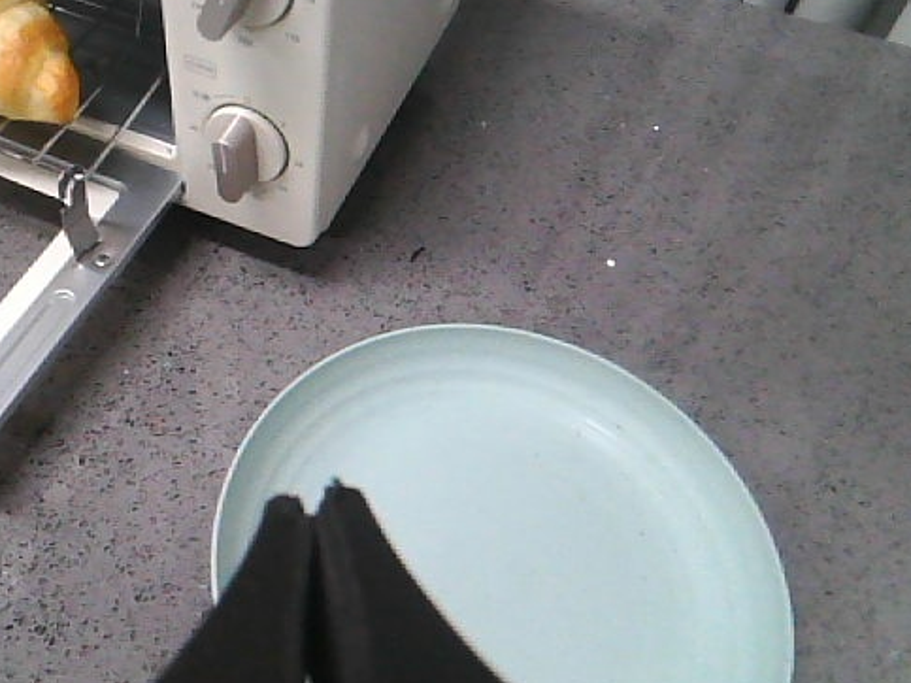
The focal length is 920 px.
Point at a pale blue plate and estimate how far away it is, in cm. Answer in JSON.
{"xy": [581, 531], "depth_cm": 34.7}
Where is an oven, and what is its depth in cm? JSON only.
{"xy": [253, 25], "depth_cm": 32.1}
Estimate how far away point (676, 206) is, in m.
0.47
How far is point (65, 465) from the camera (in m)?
0.36
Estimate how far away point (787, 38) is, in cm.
57.0
